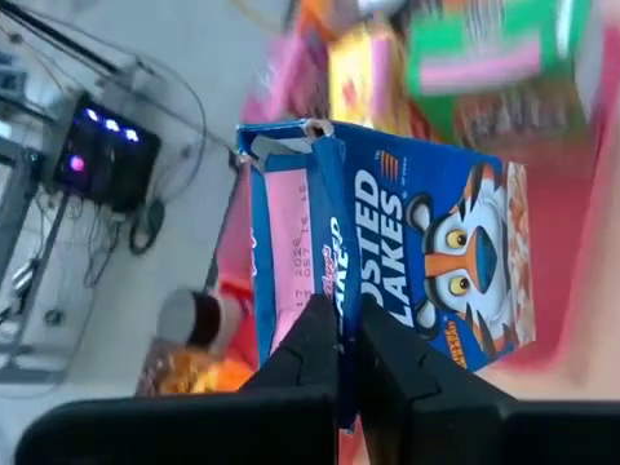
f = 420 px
**Question:** Can you tell how far pixel 140,323 is from the camera? Answer in centimetres. Round it. Answer in a sentence.
**Answer:** The distance between the lens and pixel 140,323 is 199 cm.

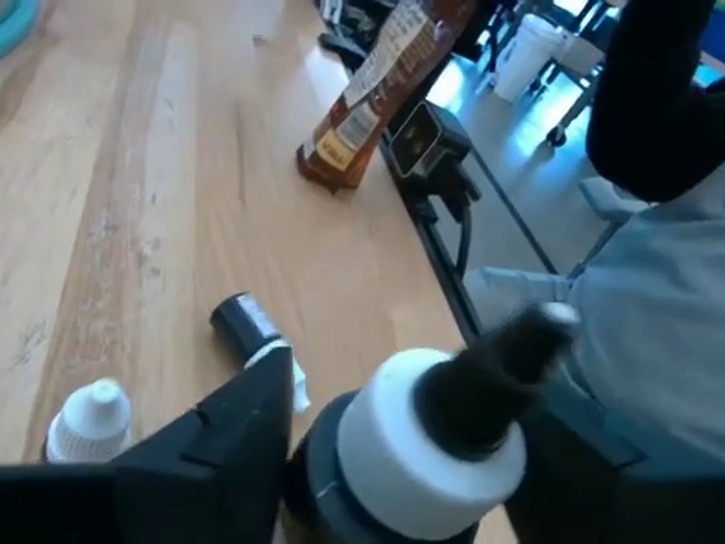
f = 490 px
**Question:** Can you tell how far pixel 331,377 is from the camera? Answer in centimetres. Round it. Answer in a sentence.
**Answer:** The distance between the lens and pixel 331,377 is 20 cm.

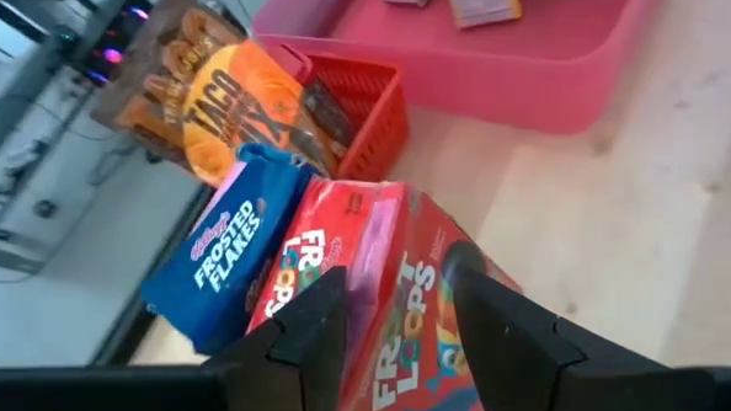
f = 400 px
**Question:** Can you tell how far pixel 294,350 is from the camera? Answer in centimetres. Round it. Answer in a sentence.
**Answer:** The distance between the lens and pixel 294,350 is 6 cm.

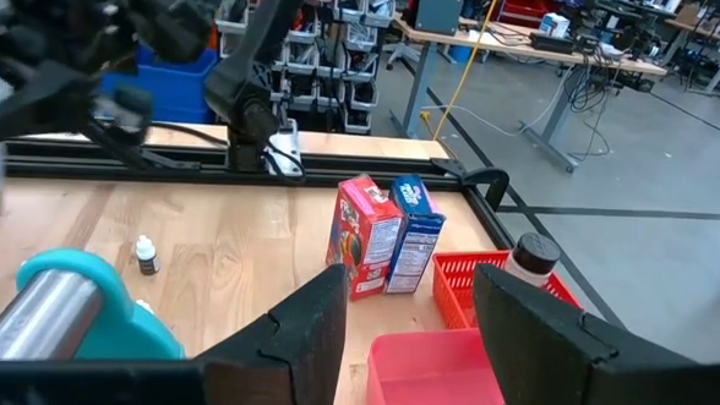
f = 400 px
**Question:** Can you tell how far pixel 230,274 is from the camera? Answer in centimetres. Round it. Answer in a sentence.
**Answer:** The distance between the lens and pixel 230,274 is 46 cm.

